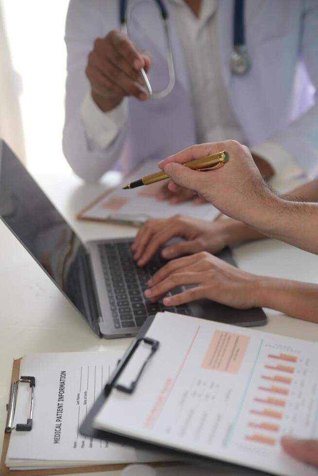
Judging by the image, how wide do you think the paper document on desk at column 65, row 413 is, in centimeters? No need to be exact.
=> 18 cm
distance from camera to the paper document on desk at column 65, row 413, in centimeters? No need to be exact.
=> 94 cm
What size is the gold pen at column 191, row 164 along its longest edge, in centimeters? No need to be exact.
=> 14 cm
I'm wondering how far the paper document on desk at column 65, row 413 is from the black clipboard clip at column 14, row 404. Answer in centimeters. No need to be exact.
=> 6 cm
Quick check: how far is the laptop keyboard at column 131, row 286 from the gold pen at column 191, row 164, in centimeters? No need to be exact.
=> 25 cm
